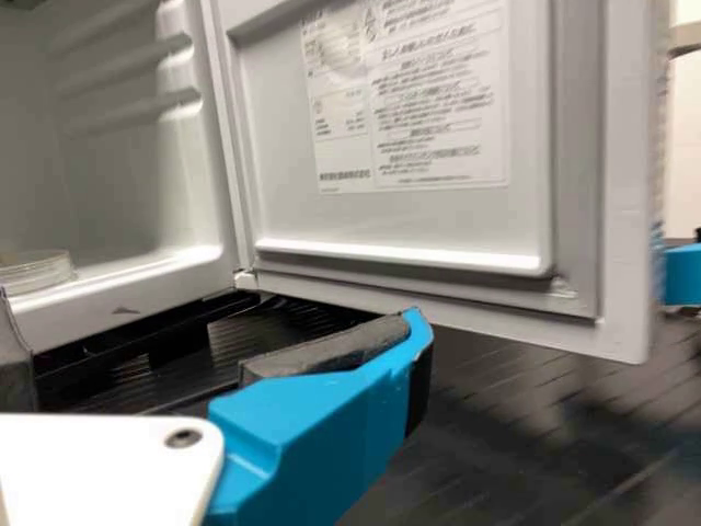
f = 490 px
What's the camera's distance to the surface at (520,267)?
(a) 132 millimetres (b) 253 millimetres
b
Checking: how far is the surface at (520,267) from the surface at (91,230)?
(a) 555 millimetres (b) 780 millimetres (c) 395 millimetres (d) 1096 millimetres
a
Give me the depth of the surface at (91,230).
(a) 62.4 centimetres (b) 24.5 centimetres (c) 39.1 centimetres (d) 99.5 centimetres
a
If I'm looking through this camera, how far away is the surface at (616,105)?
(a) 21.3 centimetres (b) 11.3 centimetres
a
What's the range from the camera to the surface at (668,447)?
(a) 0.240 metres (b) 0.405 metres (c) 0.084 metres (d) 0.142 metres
a
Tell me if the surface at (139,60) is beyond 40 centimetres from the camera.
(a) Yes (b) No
a
